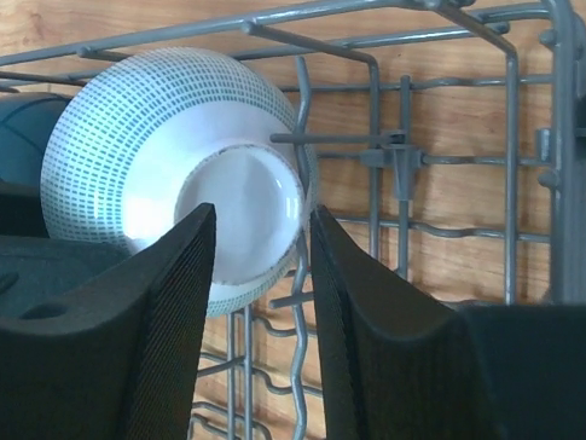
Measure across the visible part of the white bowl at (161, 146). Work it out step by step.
Real size ~ 9.0 cm
Edges: (66, 109), (301, 227)
Size in the image = sqrt((301 - 66)**2 + (227 - 109)**2) = 263 px
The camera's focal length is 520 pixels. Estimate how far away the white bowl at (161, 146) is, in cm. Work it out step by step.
Distance from the camera = focal length * real size / size in the image = 520 * 9.0 / 263 = 17.8 cm
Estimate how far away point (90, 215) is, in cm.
17.1
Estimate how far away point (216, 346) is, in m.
0.293
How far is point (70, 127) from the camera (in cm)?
17.6
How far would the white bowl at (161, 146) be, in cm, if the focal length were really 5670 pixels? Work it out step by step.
Distance from the camera = focal length * real size / size in the image = 5670 * 9.0 / 263 = 194.0 cm
